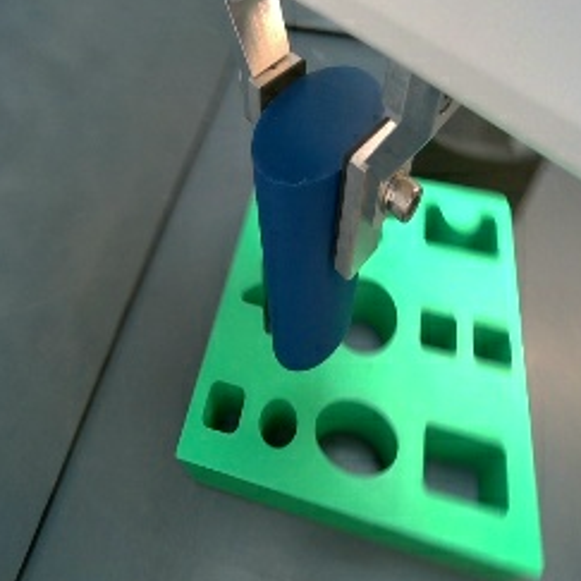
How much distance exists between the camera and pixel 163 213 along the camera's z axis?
0.404m

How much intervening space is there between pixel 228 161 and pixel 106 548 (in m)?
0.314

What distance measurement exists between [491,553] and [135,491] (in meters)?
0.248

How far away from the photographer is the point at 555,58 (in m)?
0.057

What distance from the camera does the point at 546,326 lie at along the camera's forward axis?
1.105 ft

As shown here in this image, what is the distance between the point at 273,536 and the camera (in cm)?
27.1

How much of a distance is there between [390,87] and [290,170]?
0.035 meters

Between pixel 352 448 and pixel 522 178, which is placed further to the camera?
pixel 522 178

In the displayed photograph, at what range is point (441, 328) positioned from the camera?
300 mm

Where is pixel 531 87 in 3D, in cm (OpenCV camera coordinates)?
(3.9, -2.5, 6.0)

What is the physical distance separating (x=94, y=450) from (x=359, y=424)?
8.40 inches

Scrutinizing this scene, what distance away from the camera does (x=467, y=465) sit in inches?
10.88

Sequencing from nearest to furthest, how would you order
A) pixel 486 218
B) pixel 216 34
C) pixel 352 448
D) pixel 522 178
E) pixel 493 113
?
pixel 493 113
pixel 352 448
pixel 486 218
pixel 522 178
pixel 216 34

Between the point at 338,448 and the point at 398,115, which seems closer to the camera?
the point at 398,115

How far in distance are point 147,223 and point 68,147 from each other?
86mm

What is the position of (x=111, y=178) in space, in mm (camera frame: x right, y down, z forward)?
(-174, -82, 360)

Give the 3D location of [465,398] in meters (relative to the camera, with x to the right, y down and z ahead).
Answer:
(0.122, 0.056, 0.260)

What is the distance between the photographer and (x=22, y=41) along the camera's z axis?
31.5 centimetres

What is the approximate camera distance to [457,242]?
335mm

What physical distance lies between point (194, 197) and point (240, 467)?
0.251 meters

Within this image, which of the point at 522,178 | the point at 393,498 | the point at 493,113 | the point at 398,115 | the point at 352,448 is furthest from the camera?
the point at 522,178

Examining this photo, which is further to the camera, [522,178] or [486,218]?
[522,178]

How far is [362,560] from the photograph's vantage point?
0.262 m
